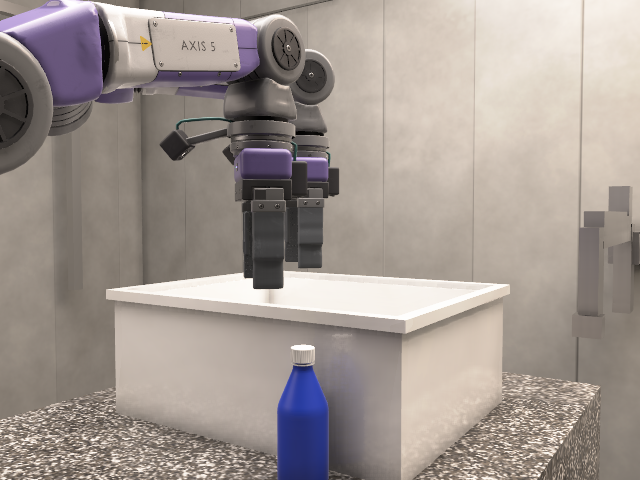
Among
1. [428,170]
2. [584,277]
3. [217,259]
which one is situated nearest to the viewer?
[584,277]

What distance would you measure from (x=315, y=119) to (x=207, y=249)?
1.735m

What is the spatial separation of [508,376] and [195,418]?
706mm

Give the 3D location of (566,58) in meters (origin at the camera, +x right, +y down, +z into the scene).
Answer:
(0.675, -0.497, 1.671)

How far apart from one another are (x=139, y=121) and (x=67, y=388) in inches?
44.25

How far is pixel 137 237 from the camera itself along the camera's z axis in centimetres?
260.8

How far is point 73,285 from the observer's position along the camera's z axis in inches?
87.58

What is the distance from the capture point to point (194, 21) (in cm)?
52.1

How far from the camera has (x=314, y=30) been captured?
2114 millimetres

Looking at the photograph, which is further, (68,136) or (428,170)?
(68,136)

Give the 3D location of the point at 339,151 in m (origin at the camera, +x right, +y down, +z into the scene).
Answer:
(0.066, -0.301, 2.076)

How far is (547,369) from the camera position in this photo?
68.04 inches

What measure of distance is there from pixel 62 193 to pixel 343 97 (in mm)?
1122

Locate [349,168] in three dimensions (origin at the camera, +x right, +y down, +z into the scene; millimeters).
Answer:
(99, -241, 2057)

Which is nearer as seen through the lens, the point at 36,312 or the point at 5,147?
the point at 5,147

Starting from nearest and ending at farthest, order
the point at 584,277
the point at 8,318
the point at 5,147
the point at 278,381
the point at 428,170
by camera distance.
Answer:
the point at 5,147 → the point at 278,381 → the point at 584,277 → the point at 428,170 → the point at 8,318

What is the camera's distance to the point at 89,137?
239.9 cm

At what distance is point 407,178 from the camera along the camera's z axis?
1942mm

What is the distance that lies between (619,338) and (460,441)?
887mm

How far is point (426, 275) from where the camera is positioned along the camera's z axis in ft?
6.295

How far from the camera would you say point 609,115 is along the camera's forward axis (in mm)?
1618

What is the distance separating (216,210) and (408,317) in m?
1.701

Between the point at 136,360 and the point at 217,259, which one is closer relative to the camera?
the point at 136,360
